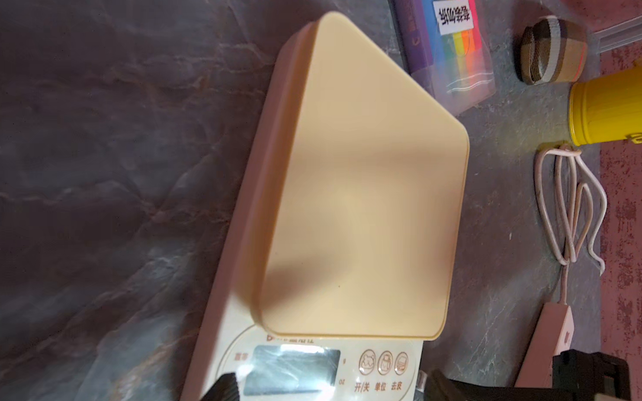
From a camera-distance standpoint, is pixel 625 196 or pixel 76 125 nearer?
pixel 76 125

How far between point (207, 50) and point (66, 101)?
0.177 feet

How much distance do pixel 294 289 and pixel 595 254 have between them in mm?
679

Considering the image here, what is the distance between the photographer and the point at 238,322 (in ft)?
0.363

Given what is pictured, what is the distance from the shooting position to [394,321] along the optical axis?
0.146m

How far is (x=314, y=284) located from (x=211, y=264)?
0.149 feet

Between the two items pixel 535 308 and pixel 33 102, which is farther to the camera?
pixel 535 308

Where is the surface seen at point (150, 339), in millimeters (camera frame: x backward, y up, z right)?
(-111, -50, -65)

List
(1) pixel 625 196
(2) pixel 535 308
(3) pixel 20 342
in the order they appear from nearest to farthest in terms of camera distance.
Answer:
(3) pixel 20 342
(2) pixel 535 308
(1) pixel 625 196

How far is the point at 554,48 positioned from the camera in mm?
302

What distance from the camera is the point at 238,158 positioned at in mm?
135

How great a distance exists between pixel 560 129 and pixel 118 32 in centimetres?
52.6

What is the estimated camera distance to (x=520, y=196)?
331 mm

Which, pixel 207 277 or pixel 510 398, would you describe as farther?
pixel 510 398

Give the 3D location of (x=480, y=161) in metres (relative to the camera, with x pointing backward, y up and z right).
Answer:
(-0.273, 0.034, 0.151)

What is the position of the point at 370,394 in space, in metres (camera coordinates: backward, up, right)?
(-0.153, -0.100, 0.027)

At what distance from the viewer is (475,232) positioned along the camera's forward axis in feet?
0.870

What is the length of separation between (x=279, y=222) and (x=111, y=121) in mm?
68

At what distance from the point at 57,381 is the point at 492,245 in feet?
1.052

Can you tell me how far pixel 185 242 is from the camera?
12.0 centimetres

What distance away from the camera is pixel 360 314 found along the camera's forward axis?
13.1 centimetres

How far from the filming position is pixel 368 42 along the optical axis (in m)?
0.136

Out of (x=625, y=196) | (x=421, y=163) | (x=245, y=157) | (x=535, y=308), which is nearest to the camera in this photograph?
(x=245, y=157)
